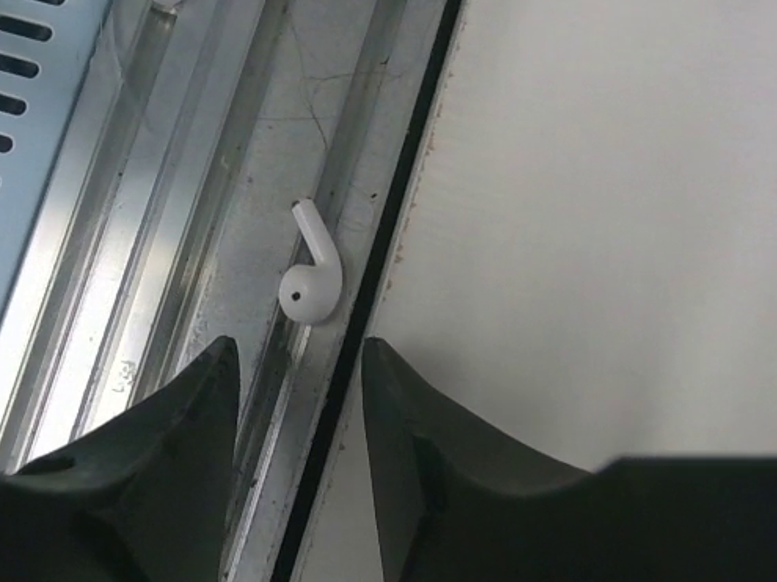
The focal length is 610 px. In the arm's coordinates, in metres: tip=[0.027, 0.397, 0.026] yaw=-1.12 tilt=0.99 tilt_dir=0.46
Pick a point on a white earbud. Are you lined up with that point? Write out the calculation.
White earbud: at (310, 286)
Where the gripper would land if lowered straight down: (301, 350)
Offset right in the image ≈ 0.002 m
Offset up in the image ≈ 0.016 m
Image right, in the arm's axes = (cos(yaw), sin(yaw)) = (cos(-1.12), sin(-1.12)) = (0.436, -0.900)
Image up, in the arm's axes = (-sin(yaw), cos(yaw)) = (0.900, 0.436)
Move = offset right * image right + offset up * image up = 0.002 * (0.436, -0.900) + 0.016 * (0.900, 0.436) = (0.015, 0.005) m
New position = tip + move = (0.027, 0.397) + (0.015, 0.005) = (0.042, 0.402) m
Length of the move = sqrt(0.015^2 + 0.005^2) = 0.016 m
Lined up (within 0.02 m)? 0.016 < 0.02, so yes
